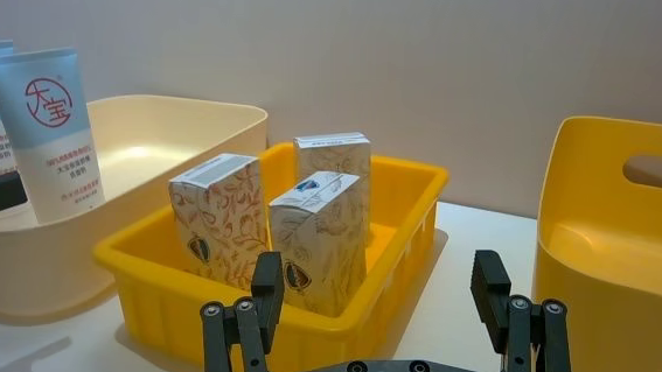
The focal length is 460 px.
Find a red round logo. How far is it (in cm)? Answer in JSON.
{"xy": [49, 104], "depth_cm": 35.4}
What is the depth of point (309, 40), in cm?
52.2
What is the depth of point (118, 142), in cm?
62.7
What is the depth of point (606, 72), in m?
0.418
